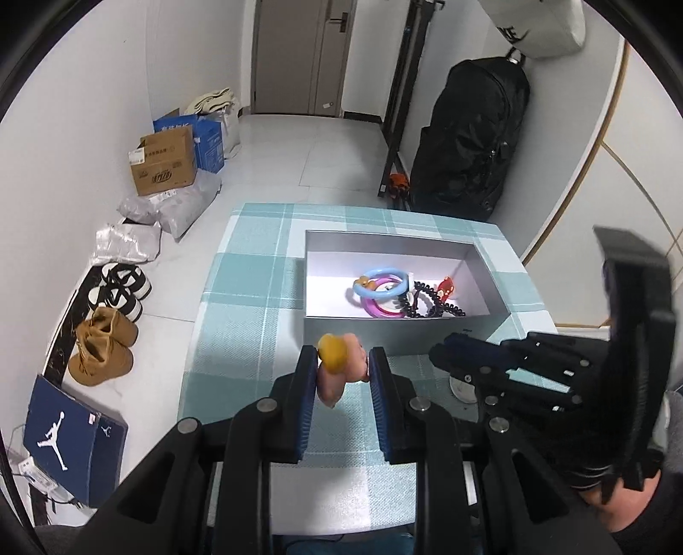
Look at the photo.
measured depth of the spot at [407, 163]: 1.24 m
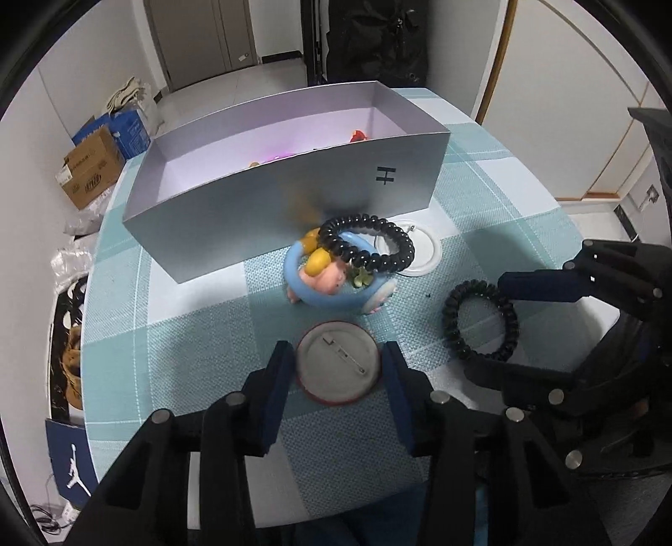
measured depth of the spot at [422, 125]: 0.13 m
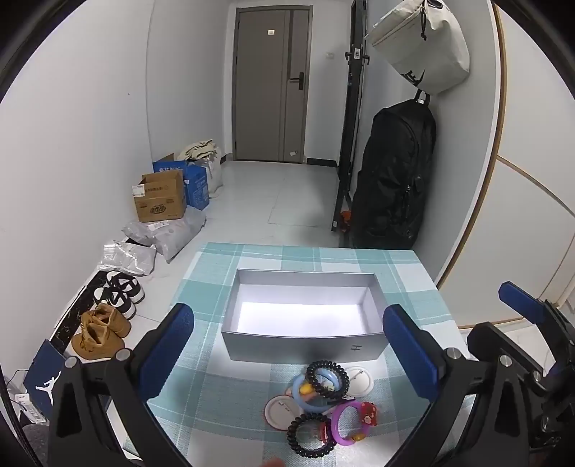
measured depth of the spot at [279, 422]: 0.17 m
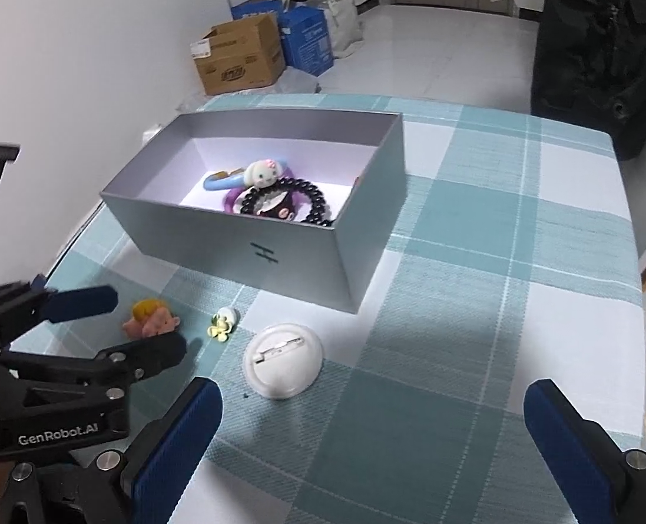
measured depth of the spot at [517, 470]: 0.12 m
